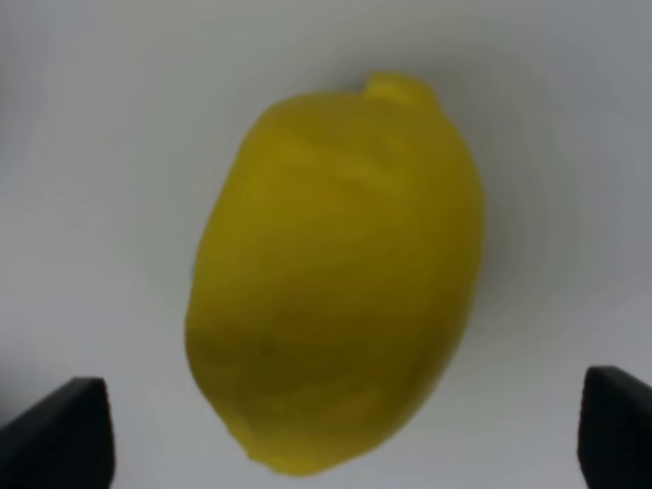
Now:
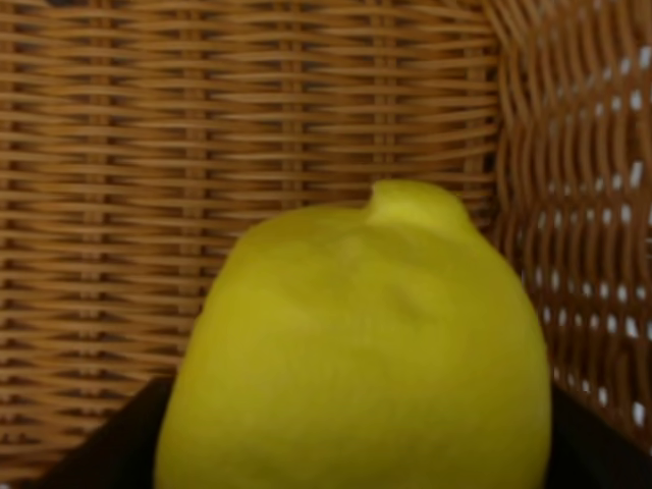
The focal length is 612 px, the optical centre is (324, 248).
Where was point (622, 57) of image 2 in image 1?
out of view
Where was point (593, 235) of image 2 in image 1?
out of view
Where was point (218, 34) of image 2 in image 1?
out of view
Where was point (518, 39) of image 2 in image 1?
out of view
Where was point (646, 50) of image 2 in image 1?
out of view
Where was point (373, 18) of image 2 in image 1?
out of view
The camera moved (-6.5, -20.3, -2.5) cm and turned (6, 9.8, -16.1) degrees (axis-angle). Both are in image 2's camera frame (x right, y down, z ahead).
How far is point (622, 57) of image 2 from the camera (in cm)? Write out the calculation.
In image 1: out of view, so can't triangulate
Depth by eye ≈ 13.2 cm
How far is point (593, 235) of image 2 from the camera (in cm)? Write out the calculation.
In image 1: out of view, so can't triangulate
Depth by eye ≈ 14.1 cm
